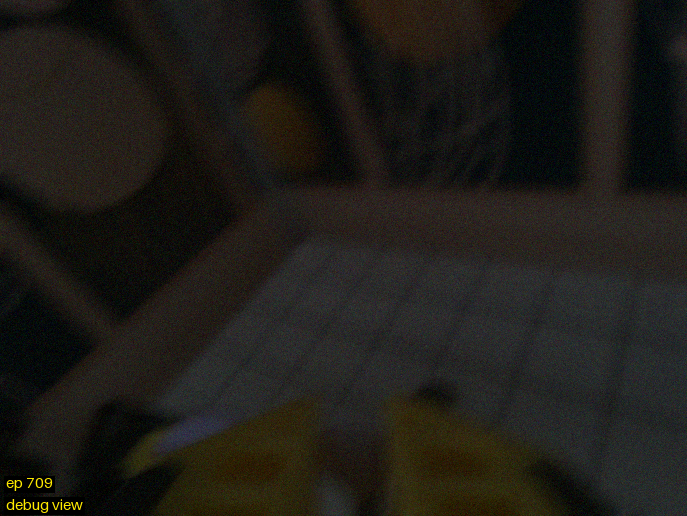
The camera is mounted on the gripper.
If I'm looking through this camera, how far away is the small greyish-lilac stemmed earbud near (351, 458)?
86mm.

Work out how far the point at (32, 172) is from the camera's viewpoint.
585mm.

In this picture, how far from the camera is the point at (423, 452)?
68mm.

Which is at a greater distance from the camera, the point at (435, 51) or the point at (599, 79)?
The point at (435, 51).

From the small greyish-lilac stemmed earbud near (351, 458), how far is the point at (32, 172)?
681mm.

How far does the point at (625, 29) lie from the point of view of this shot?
421mm.

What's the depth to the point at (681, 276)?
539mm.

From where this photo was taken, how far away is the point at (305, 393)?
604mm.

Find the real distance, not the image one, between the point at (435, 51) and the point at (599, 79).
194mm.

